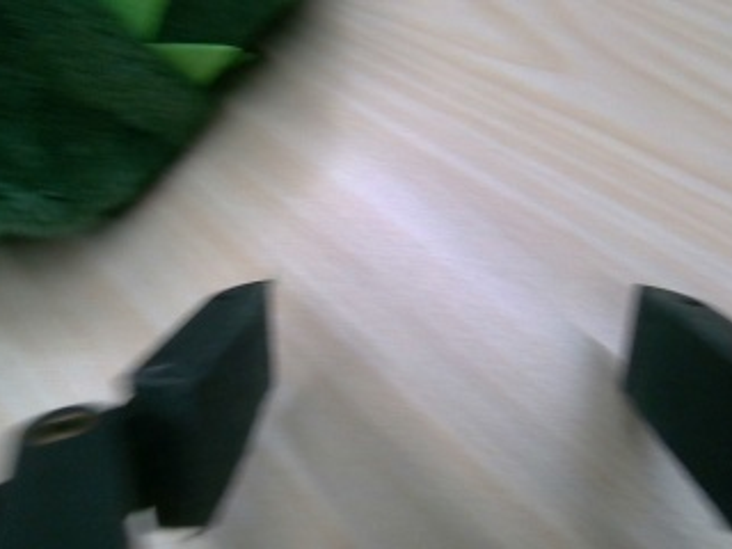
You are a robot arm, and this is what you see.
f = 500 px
Q1. From where this photo was taken, how far away is the spot at (x=268, y=316)? Round it.
A1. 0.09 metres

Q2. How far into the scene is the spot at (x=124, y=44), counting from the camera? Round it.
A2. 0.12 metres

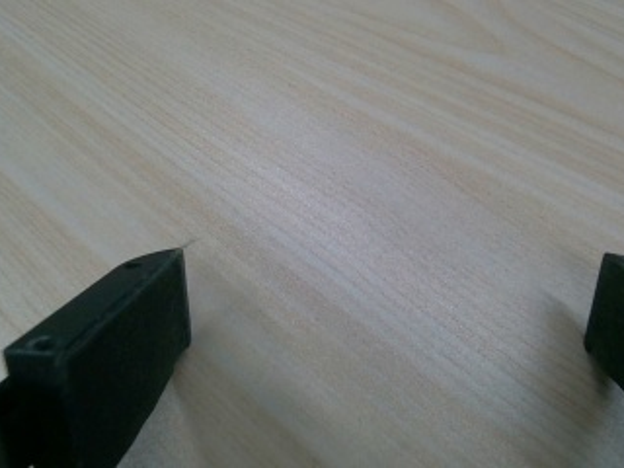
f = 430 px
Q3. From where this photo was taken, how far away is the spot at (x=268, y=420)? Round it.
A3. 0.09 metres

Q4. How far into the scene is the spot at (x=141, y=357), counting from the camera? Round it.
A4. 0.07 metres

